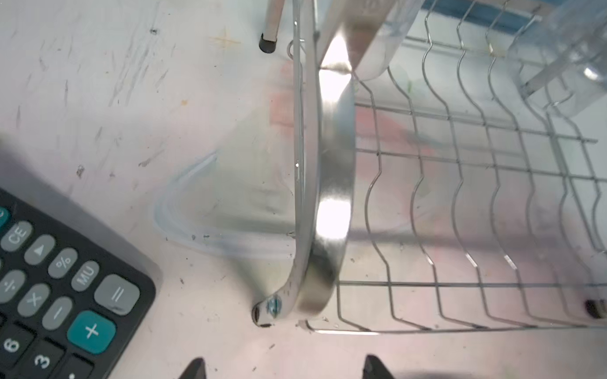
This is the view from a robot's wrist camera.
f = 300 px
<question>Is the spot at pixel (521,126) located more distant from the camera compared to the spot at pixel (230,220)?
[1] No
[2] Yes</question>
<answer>2</answer>
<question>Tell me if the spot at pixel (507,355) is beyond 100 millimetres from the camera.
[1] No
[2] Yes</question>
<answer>2</answer>
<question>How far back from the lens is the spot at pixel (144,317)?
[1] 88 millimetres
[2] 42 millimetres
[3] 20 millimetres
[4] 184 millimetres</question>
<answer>4</answer>
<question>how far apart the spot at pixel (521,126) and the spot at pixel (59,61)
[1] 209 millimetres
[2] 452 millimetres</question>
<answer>2</answer>
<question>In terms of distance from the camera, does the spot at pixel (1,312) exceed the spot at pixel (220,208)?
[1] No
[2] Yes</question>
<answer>1</answer>
